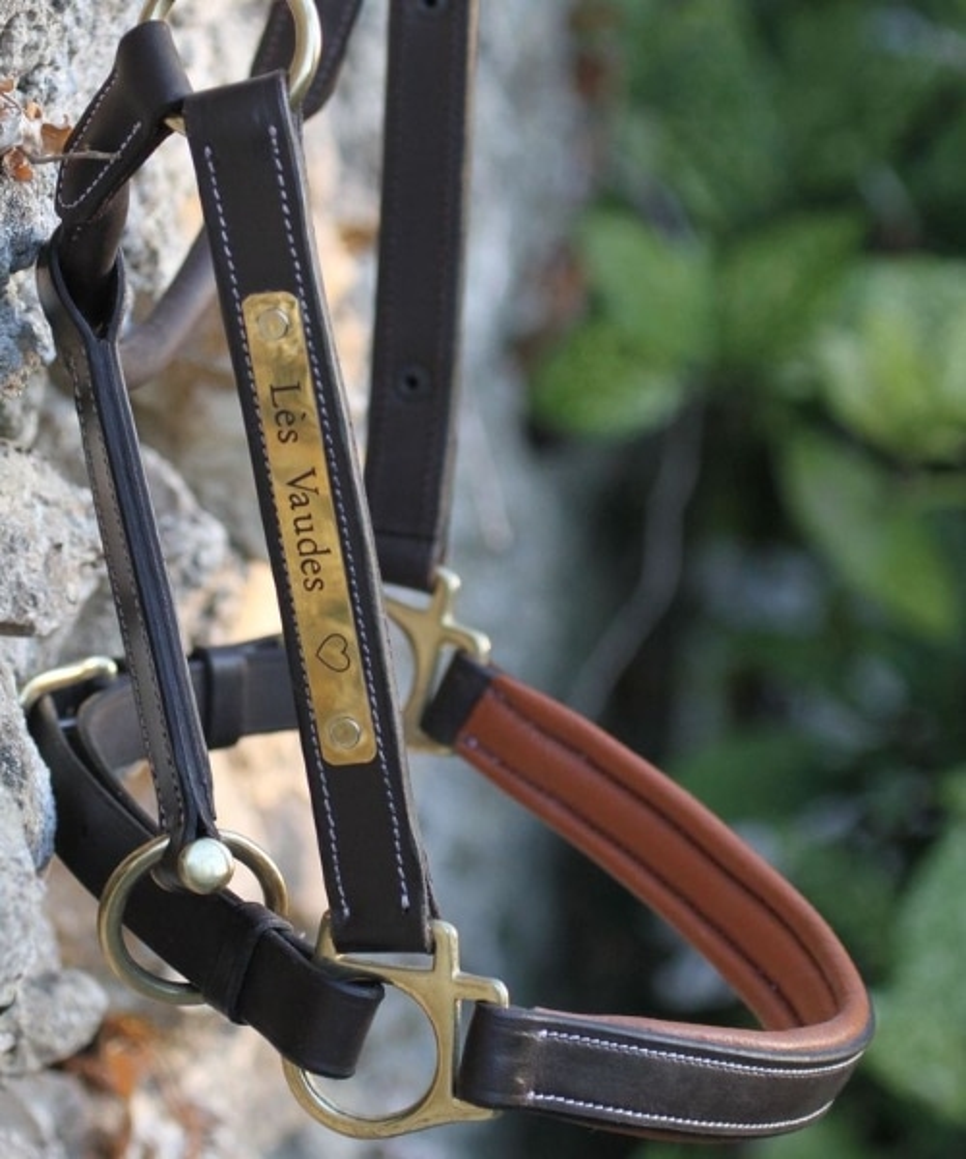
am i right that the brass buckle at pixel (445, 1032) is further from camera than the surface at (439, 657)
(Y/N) N
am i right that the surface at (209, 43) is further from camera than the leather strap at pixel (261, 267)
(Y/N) Y
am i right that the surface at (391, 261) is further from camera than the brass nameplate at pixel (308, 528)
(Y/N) Y
